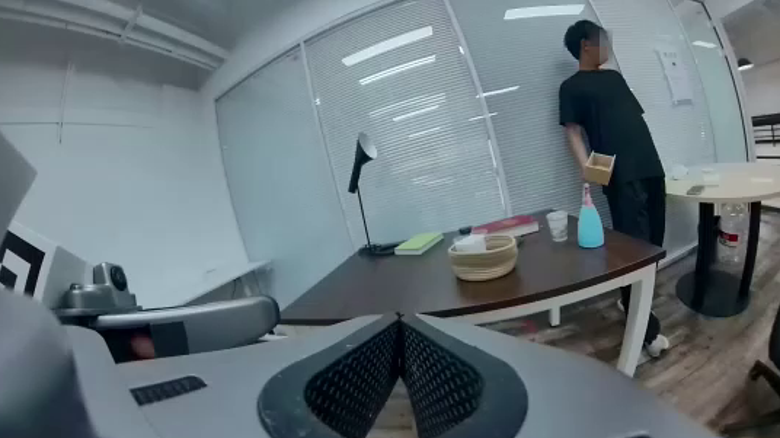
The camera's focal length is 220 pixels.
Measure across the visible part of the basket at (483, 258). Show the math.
Real size ≈ 19.4 cm
Edge pixels: (451, 268), (517, 250)
Apparent size = √((517 − 451)² + (268 − 250)²) = 68 px
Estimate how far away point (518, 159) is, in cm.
122.7
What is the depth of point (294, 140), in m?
1.484
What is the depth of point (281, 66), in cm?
143.9
